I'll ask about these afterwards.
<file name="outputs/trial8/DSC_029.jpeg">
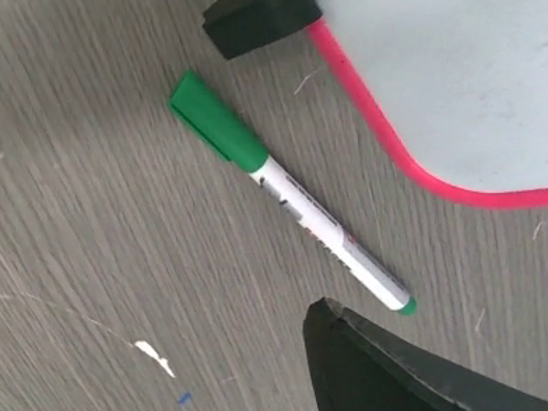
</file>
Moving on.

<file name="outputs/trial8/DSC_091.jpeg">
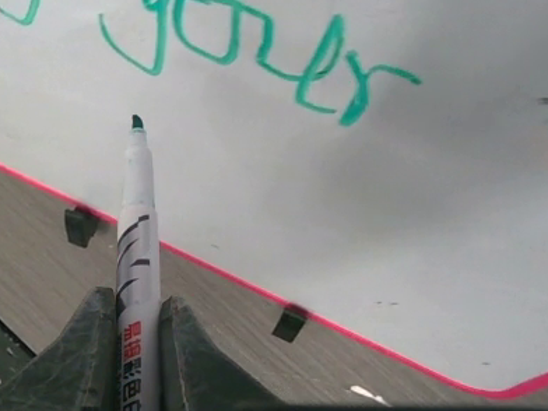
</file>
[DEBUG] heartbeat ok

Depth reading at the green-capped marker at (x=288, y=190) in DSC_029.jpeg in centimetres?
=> The depth is 22 centimeters.
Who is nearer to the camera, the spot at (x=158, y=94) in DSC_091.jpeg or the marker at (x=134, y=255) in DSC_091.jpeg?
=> The marker at (x=134, y=255) in DSC_091.jpeg, I think.
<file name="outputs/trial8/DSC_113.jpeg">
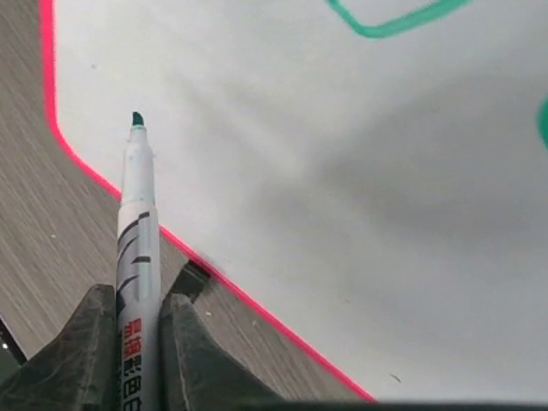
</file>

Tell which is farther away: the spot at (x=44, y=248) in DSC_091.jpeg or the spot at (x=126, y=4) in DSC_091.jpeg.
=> The spot at (x=44, y=248) in DSC_091.jpeg, by depth.
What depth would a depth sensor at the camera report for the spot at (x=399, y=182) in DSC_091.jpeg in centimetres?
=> 21 centimeters from the camera.
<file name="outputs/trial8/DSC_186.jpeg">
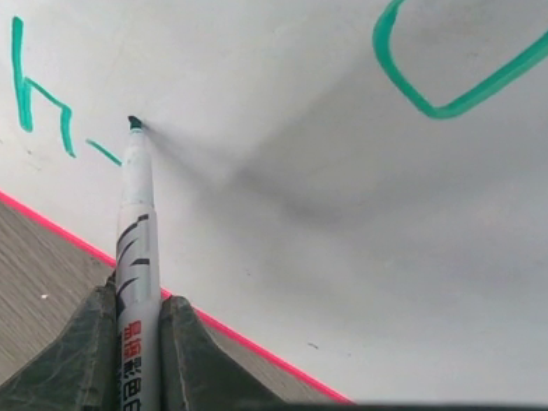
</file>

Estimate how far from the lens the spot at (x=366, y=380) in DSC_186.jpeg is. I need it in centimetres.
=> The spot at (x=366, y=380) in DSC_186.jpeg sits about 24 centimeters away.
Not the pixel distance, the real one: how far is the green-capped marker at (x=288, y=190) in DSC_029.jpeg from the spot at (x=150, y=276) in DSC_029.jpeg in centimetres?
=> About 6 centimeters, straight-line.
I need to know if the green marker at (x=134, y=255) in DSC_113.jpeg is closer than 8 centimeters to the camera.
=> no
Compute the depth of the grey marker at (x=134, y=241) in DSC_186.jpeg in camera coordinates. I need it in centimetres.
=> 14 centimeters.
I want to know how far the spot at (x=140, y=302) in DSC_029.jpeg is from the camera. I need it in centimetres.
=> Roughly 24 centimeters from the viewpoint.
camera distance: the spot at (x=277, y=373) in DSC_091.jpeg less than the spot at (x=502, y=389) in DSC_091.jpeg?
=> no
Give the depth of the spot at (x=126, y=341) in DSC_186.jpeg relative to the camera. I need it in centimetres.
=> That's 12 centimeters.
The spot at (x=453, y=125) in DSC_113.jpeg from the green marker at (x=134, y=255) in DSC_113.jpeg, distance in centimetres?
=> 8 centimeters
